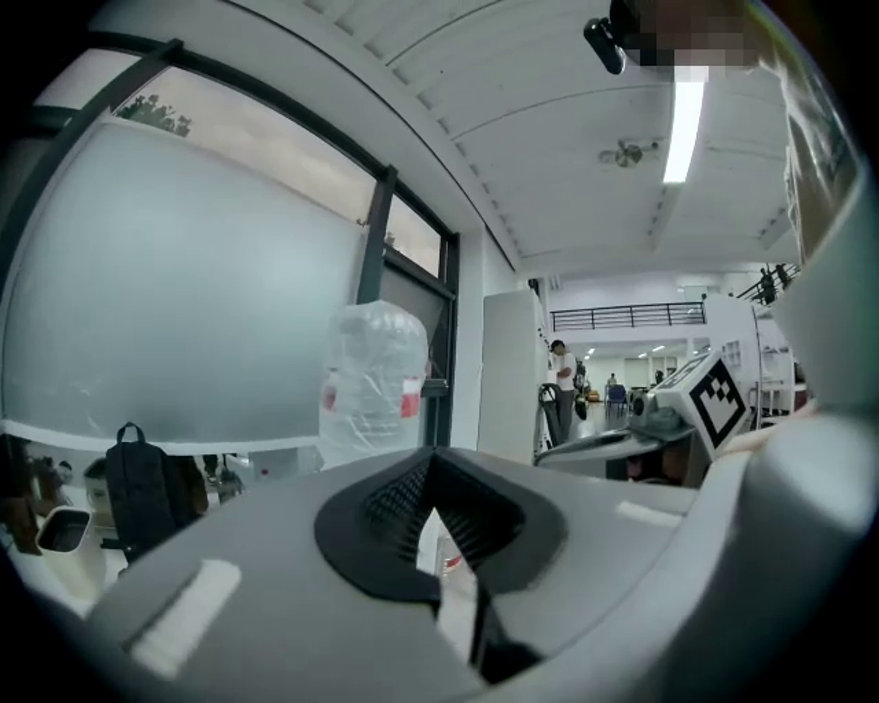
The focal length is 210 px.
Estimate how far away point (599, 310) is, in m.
6.52
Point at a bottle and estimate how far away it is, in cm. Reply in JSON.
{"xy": [377, 345], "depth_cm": 44.0}
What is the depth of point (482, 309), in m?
1.74
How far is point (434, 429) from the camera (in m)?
1.79
